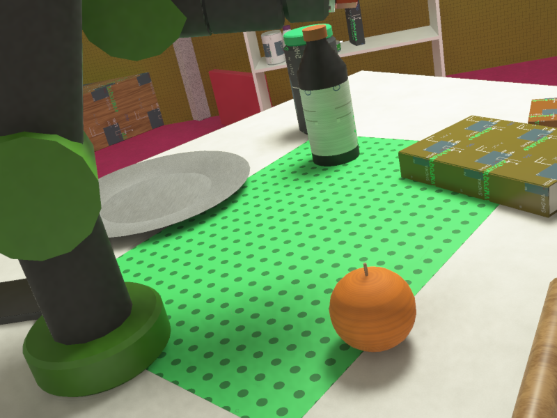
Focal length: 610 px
> Is the book near (489, 162) nearer the camera than the bottle near (326, 101) is? Answer yes or no.
yes
> What depth would a depth sensor at the camera report for the surface at (555, 382) (centimeters)? Roughly is fine. Say it as you would aloud.
thirty-seven centimetres
> Quick one: depth of the plate near (168, 189) (centimeters)? Roughly is fine. Say it as you would aloud.
eighty-four centimetres
> From the camera, how far is the surface at (508, 161) (centimeters)? Roughly is fine. Say it as you would aloud.
sixty-three centimetres
